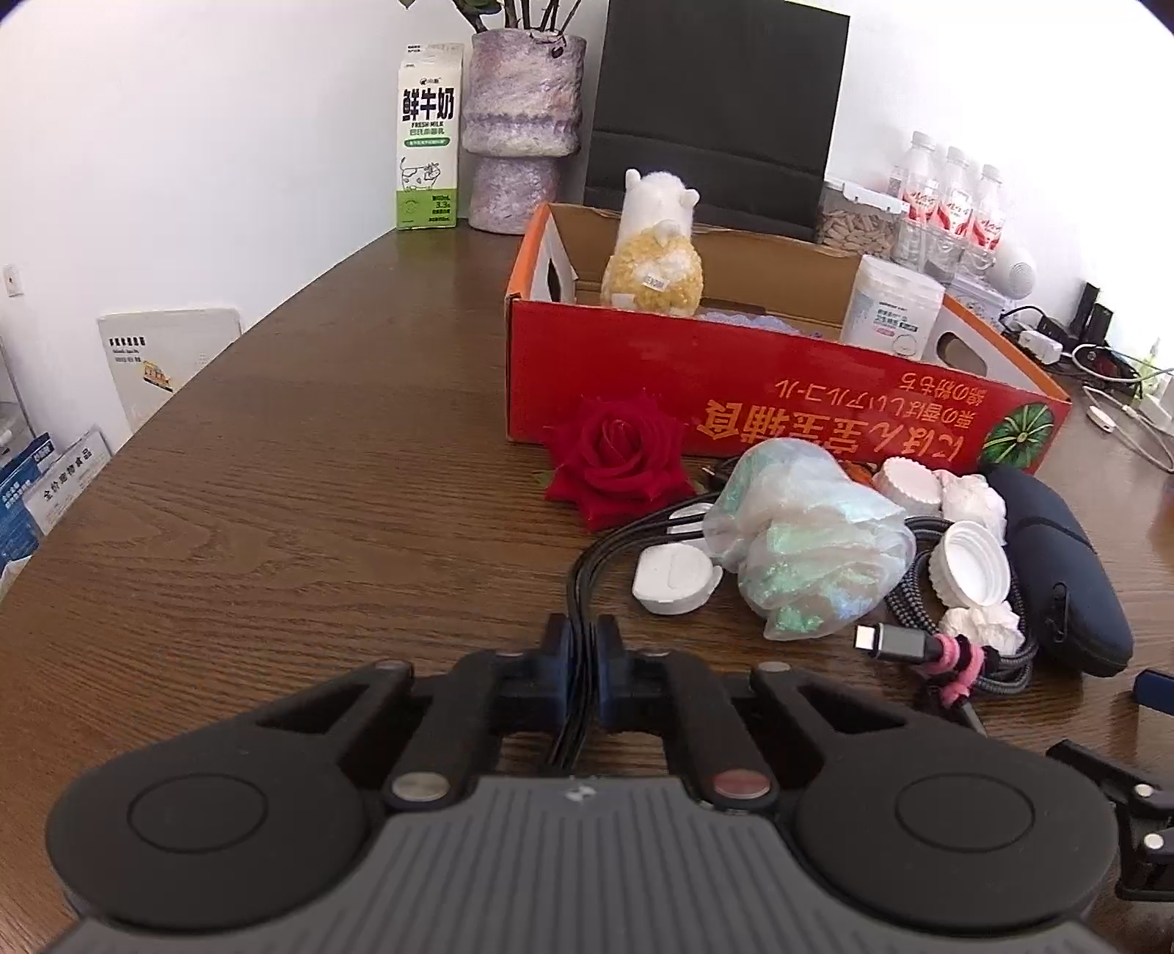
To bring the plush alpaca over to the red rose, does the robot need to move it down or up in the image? down
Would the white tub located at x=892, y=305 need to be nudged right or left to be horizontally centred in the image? left
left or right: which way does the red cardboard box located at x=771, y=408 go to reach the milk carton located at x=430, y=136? left
